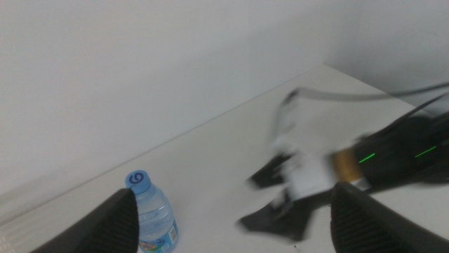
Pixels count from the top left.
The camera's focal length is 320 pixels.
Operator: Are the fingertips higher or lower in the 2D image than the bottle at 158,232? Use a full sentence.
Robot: The fingertips are higher in the 2D image.
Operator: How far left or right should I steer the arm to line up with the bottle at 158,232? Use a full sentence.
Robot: The lateral move that lines the hand up with the bottle at 158,232 is 10.2 centimetres left.
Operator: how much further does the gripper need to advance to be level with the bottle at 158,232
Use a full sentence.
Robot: Along the gripper's pointing direction, the bottle at 158,232 lies ahead of the fingertips by 27.9 centimetres.
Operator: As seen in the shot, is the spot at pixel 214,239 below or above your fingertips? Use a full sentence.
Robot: The spot at pixel 214,239 appears below the fingertips in the shot.
